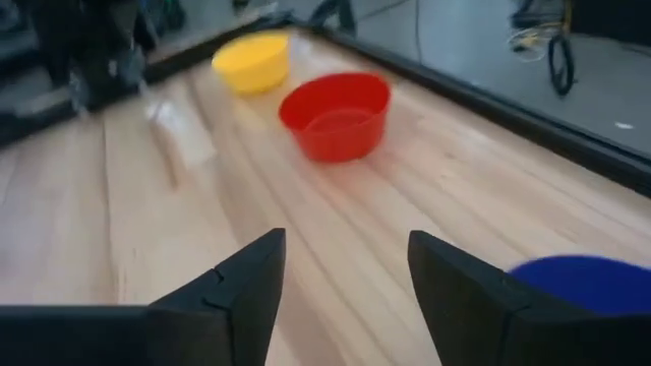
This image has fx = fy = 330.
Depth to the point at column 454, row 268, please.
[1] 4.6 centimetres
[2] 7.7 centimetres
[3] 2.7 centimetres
2
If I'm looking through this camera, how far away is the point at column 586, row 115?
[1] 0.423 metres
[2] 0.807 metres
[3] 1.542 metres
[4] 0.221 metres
3
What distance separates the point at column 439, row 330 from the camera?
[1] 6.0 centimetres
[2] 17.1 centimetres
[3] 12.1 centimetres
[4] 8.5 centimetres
4
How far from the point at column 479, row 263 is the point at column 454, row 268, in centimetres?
0.8 centimetres
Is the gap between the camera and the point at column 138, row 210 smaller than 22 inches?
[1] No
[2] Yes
2
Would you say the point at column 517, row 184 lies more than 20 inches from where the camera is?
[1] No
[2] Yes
1
